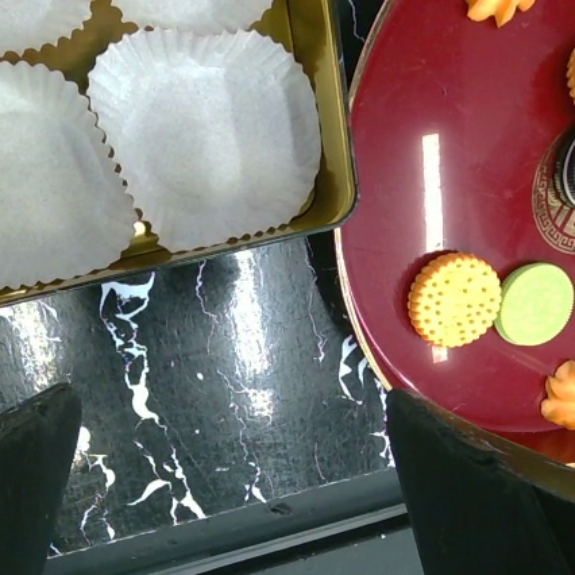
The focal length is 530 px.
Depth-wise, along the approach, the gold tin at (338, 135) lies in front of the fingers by 10.4 cm.
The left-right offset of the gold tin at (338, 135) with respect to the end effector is 3.8 cm to the right.
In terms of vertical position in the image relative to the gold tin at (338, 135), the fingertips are further down.
